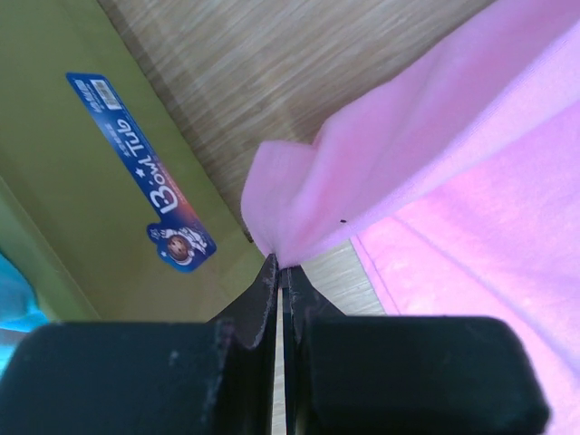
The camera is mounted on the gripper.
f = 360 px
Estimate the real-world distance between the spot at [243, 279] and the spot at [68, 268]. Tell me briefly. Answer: Close to 11.6 centimetres.
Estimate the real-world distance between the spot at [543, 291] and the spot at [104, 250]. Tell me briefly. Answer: Close to 26.7 centimetres.
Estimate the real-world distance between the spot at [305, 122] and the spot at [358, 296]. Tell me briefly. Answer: Close to 13.8 centimetres.
